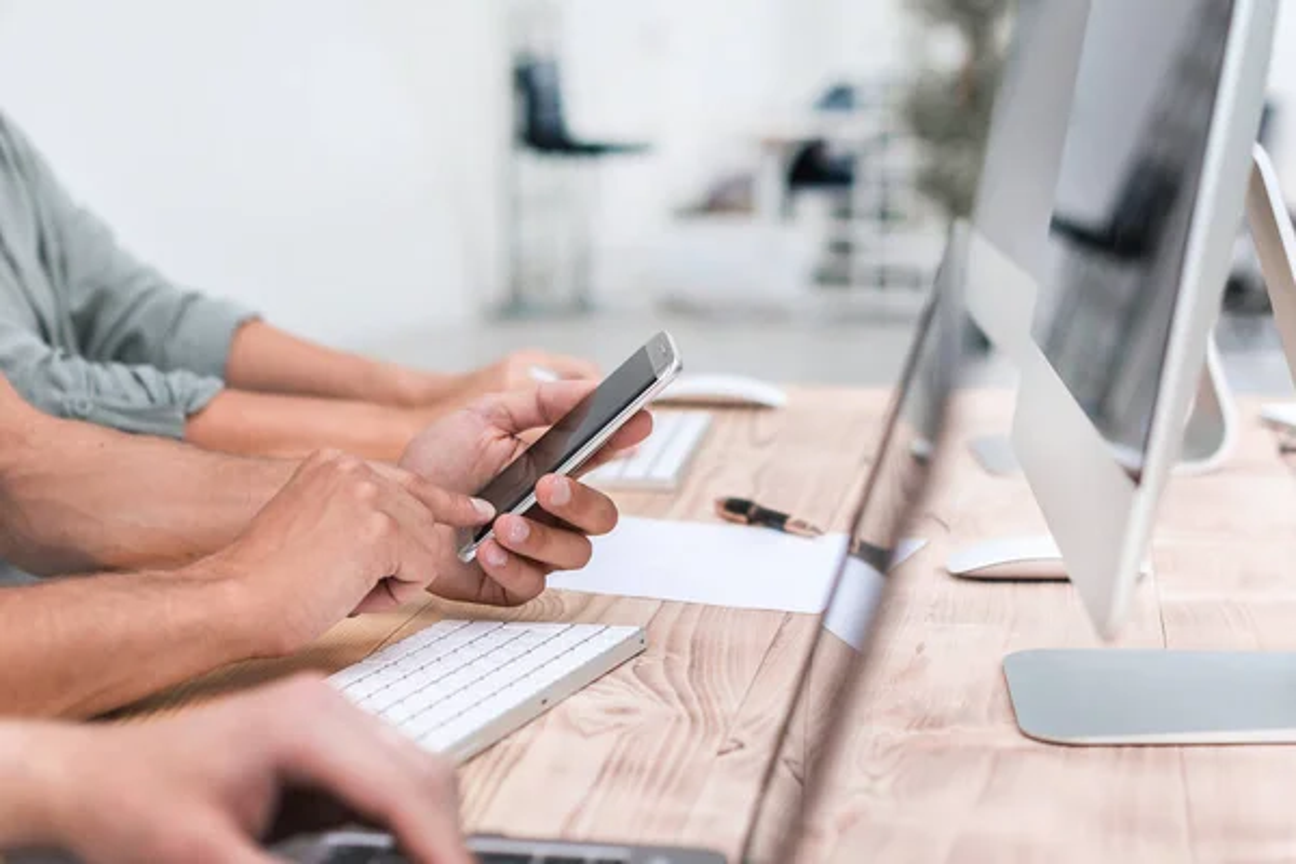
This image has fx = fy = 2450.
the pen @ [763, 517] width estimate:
0.01 meters
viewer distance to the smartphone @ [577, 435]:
1.21 meters
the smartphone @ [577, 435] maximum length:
0.14 meters
